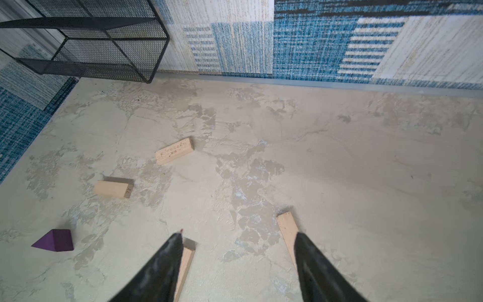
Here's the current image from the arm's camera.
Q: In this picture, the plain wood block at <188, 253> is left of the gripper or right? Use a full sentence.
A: To center on the plain wood block at <188, 253>, the arm must translate left.
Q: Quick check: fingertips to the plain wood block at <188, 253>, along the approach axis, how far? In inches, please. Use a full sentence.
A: In the pointing direction, the distance still to close between the jaws and the plain wood block at <188, 253> is 4.1 inches.
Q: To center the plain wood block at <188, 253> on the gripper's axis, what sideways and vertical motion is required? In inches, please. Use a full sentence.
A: To center the plain wood block at <188, 253> on the tool axis, the gripper moves 2.9 inches to the left and 6.5 inches down.
